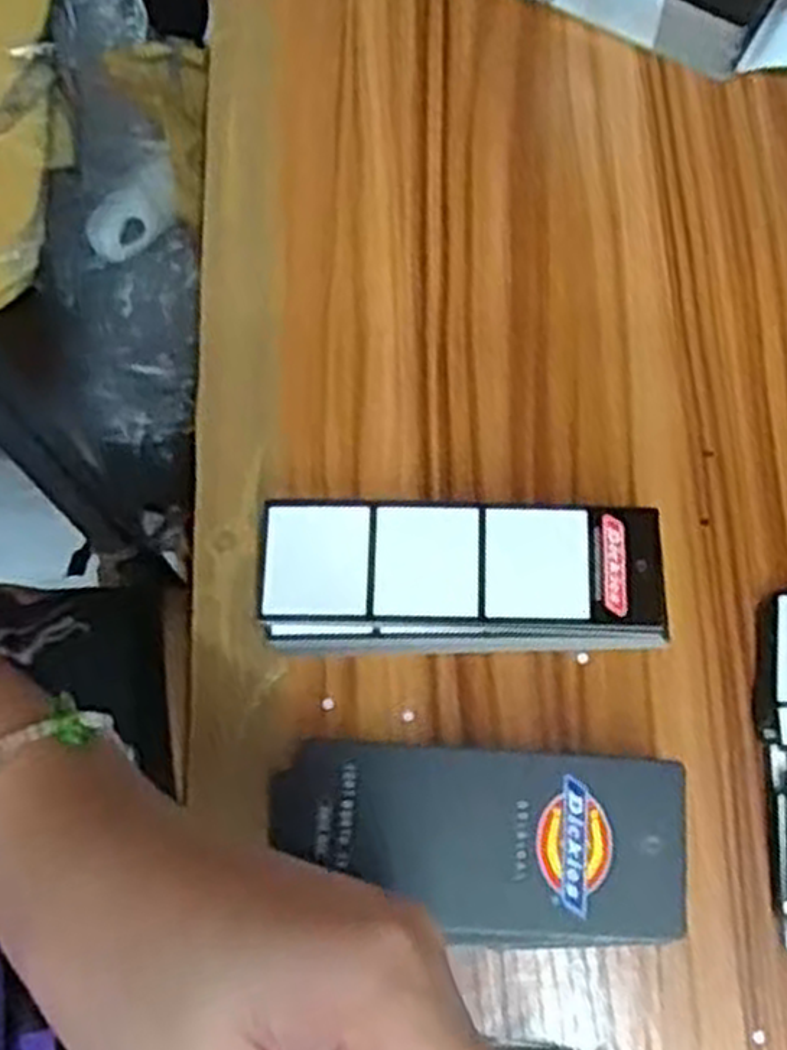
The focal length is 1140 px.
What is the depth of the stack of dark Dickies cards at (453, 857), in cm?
32.7
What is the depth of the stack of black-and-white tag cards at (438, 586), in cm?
35.2
